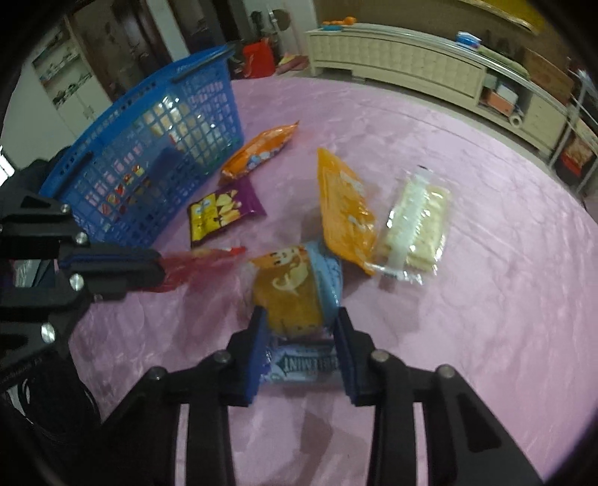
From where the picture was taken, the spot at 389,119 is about 24.7 centimeters away.
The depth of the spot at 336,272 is 12.3 centimeters.
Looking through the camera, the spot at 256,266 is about 12.4 centimeters away.
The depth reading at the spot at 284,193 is 21.1 centimeters.
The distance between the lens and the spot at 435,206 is 16.3 centimeters.
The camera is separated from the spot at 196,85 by 14.7 centimeters.
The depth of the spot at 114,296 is 7.9 centimeters.
